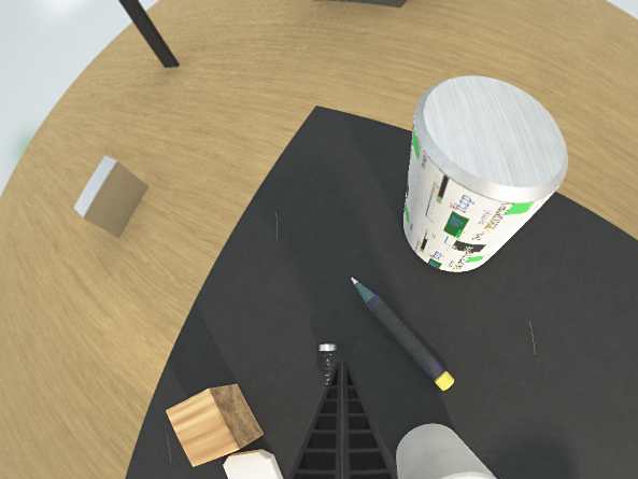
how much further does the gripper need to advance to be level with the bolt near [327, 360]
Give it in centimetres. 4.3cm
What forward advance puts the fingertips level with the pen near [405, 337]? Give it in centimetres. 4.1cm
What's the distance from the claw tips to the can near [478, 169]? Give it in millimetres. 112mm
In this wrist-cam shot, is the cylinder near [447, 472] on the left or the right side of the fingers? Right
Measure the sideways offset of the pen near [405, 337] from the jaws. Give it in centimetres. 4.0cm to the right
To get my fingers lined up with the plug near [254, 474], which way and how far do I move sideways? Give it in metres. 0.061m to the left
